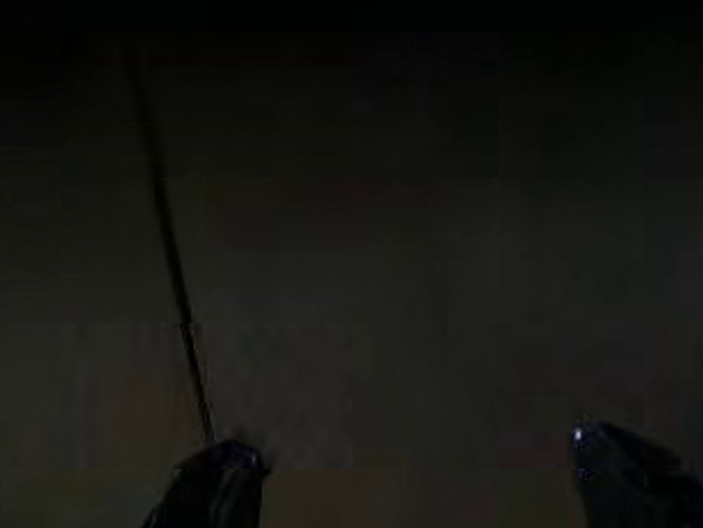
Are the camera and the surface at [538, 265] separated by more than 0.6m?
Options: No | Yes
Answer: No
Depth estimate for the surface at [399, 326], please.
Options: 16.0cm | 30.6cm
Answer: 30.6cm
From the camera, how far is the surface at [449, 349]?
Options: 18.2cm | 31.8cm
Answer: 31.8cm
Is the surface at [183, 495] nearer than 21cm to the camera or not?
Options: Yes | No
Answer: Yes
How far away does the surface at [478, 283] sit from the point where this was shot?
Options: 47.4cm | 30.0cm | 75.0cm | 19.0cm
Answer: 30.0cm
